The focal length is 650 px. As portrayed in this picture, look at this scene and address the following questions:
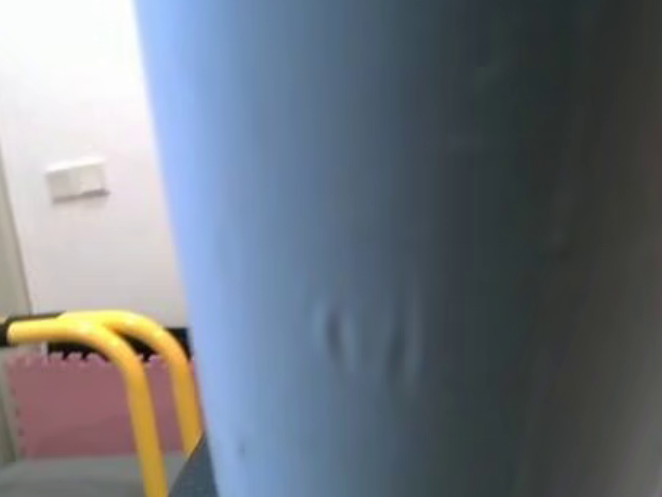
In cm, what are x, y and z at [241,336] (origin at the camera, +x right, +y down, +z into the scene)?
(-1.1, 1.1, 7.9)

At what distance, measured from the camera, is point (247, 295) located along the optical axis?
7.6 cm

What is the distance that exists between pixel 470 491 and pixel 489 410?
0.034 ft

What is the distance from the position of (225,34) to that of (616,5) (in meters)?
0.037

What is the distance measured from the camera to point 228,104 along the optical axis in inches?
2.70

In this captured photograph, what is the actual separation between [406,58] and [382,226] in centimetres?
1.7

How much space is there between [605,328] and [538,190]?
18 mm

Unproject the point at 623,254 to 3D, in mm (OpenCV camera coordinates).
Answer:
(31, 1, 70)

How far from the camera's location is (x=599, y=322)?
0.071 m

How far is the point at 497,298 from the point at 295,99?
2.9 centimetres

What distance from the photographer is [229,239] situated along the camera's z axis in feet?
0.248

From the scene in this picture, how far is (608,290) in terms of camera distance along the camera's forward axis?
2.78 inches

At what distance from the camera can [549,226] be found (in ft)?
0.219

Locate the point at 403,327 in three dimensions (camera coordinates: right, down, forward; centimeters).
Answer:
(0.8, 0.8, 6.9)

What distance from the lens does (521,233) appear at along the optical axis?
0.219 ft

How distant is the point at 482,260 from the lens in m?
0.067

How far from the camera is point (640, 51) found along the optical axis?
6.3 cm

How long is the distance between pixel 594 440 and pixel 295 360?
36mm
